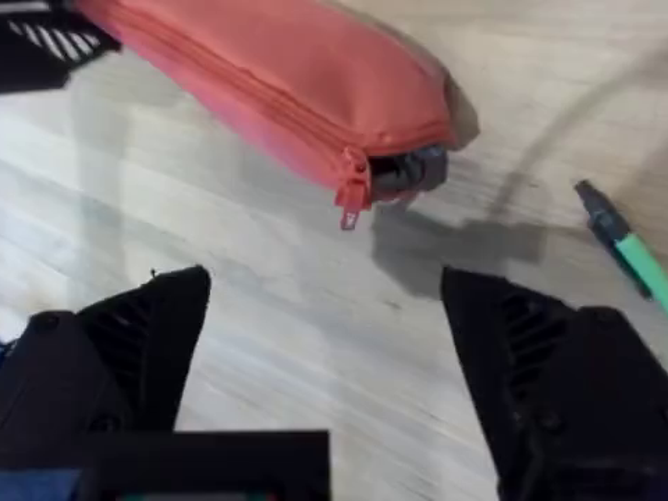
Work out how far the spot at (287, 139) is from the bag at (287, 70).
Between the spot at (287, 139) and the bag at (287, 70), the distance is 3.2 cm.
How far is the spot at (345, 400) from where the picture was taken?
The depth at the spot at (345, 400) is 36.3 cm.
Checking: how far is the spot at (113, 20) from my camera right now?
The depth at the spot at (113, 20) is 26.4 cm.
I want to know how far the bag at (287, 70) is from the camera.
The image puts the bag at (287, 70) at a depth of 23.7 cm.
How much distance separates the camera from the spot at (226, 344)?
From where the picture was taken, the spot at (226, 344) is about 40.9 cm away.
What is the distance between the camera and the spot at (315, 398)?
The range from the camera to the spot at (315, 398) is 37.7 cm.
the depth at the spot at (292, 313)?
The estimated depth of the spot at (292, 313) from the camera is 36.8 cm.
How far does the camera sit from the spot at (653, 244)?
The camera sees the spot at (653, 244) at a depth of 24.8 cm.
